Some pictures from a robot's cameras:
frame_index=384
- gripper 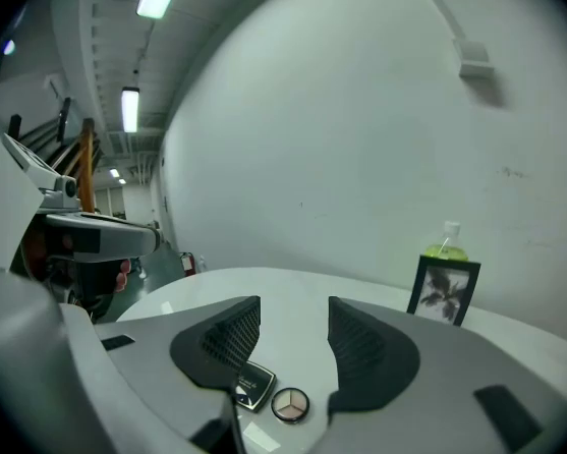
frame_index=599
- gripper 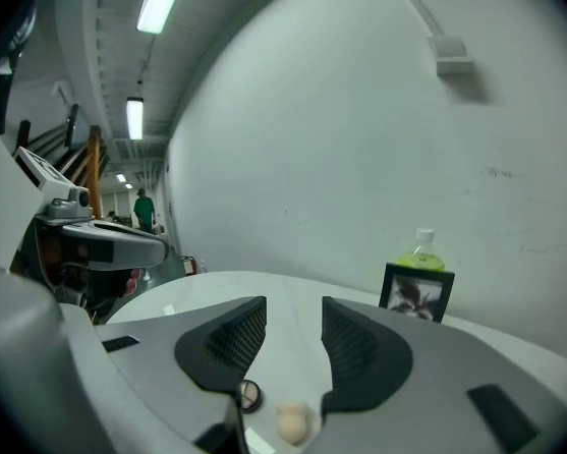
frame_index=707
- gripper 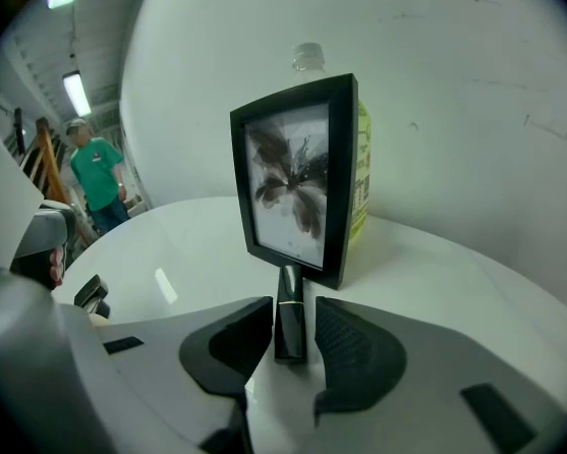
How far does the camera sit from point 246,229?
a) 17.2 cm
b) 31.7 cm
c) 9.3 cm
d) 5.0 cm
a) 17.2 cm
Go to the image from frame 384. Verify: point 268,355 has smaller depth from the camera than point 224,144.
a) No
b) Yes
b) Yes
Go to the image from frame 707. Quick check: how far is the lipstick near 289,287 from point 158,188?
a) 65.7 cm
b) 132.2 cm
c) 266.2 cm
b) 132.2 cm
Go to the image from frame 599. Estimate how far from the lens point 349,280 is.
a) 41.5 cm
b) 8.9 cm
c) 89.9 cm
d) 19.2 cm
a) 41.5 cm
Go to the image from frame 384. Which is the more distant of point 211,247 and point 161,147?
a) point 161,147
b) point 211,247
a) point 161,147
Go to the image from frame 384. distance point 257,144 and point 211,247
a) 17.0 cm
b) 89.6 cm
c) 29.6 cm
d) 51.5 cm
b) 89.6 cm
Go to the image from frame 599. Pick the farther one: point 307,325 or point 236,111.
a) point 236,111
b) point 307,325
a) point 236,111
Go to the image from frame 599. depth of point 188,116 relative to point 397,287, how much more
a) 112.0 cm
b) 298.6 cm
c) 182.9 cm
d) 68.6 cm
a) 112.0 cm
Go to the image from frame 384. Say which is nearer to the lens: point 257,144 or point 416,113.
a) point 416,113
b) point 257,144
a) point 416,113
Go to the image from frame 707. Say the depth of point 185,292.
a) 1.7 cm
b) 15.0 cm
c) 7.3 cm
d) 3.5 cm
b) 15.0 cm
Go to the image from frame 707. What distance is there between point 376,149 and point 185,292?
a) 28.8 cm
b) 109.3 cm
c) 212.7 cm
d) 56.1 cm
a) 28.8 cm
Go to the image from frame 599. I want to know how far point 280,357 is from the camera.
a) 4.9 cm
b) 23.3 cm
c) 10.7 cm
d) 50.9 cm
b) 23.3 cm
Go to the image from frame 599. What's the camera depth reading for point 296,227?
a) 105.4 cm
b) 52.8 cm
b) 52.8 cm
